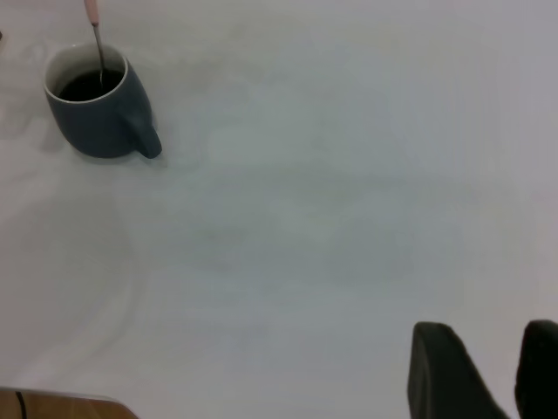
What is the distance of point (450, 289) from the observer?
0.504 metres

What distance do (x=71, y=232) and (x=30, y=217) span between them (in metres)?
0.047

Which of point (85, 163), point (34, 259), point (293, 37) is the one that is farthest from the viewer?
point (293, 37)

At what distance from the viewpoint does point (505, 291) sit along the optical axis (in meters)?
0.502

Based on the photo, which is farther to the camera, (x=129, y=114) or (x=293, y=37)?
(x=293, y=37)

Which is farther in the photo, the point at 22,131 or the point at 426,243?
the point at 22,131

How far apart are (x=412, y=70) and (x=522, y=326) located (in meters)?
0.319

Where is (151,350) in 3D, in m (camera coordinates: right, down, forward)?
(-0.110, 0.122, 0.475)

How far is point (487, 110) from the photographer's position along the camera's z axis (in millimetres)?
609

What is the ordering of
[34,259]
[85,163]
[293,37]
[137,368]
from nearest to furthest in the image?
[137,368] → [34,259] → [85,163] → [293,37]

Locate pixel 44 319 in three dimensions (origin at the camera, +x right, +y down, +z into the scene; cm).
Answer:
(-21.1, 9.6, 49.0)

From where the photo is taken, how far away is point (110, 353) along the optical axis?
47.4 cm

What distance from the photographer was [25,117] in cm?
60.4

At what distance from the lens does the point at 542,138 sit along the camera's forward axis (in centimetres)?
59.0

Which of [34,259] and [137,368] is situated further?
[34,259]

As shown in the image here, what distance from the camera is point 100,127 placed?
0.527 m

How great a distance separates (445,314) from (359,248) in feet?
0.325

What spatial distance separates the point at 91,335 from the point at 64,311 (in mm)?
37

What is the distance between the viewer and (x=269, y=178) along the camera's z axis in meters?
0.564

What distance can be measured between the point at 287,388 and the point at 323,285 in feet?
0.328

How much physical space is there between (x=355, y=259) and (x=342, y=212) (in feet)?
0.176

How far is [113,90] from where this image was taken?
497 millimetres

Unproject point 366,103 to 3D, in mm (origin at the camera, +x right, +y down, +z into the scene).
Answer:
(107, -128, 615)
